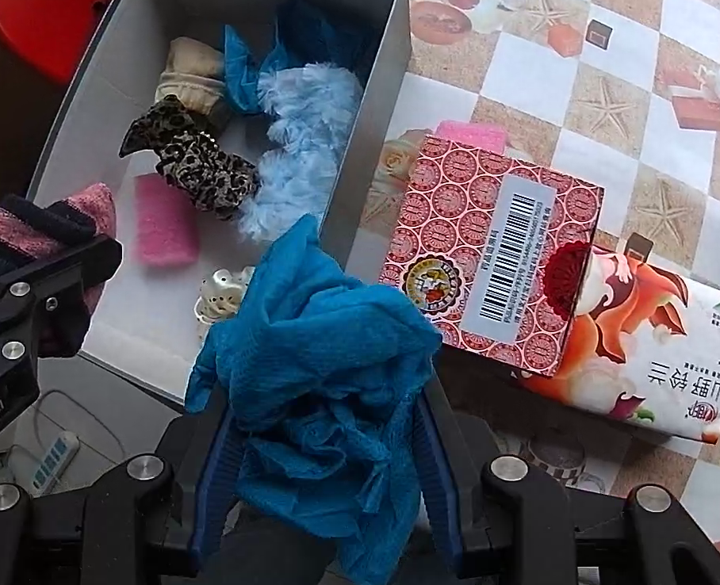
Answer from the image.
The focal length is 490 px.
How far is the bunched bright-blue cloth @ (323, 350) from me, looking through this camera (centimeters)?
It's about 9.3 cm away.

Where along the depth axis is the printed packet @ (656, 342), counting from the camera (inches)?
Maybe 9.7 in.

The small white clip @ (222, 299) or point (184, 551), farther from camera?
It would be the small white clip @ (222, 299).

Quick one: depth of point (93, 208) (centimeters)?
Maybe 16.2 cm.

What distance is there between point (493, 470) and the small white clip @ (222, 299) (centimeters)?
It's about 24.3 cm.

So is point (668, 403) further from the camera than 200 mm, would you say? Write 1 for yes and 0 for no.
1

